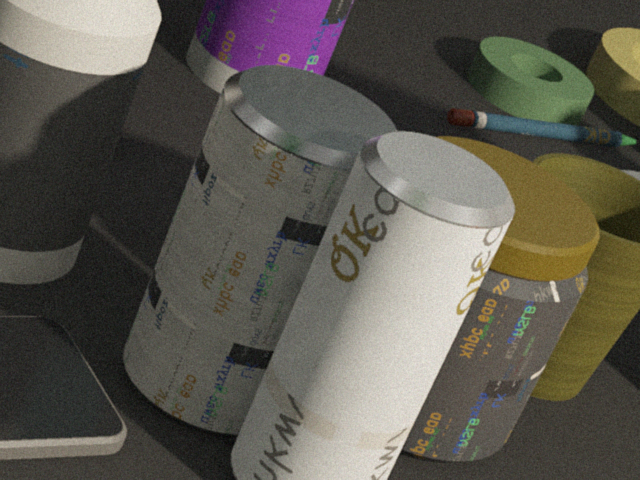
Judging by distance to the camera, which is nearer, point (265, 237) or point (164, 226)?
point (265, 237)

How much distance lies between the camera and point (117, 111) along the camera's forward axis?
676 millimetres

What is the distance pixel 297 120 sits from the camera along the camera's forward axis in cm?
61.2

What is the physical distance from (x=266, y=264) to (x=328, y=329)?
1.64 inches

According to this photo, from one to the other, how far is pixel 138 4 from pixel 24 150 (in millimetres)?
67

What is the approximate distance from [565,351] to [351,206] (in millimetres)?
203

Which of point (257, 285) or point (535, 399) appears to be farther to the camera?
point (535, 399)

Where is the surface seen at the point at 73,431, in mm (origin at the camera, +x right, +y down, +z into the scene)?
(-83, 64, 616)

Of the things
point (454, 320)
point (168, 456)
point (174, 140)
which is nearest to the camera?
point (454, 320)

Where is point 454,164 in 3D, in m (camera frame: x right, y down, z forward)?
(0.043, -0.024, 0.590)

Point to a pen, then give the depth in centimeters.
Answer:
(537, 128), 100.5 centimeters

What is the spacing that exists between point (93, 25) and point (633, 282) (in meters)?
0.241

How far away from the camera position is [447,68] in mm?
1051

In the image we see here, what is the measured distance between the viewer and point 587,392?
78.5 cm

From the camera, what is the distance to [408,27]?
1.085 m

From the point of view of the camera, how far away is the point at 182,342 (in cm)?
64.0

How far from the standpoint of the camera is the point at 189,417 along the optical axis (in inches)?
25.56

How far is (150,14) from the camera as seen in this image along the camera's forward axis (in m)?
0.666
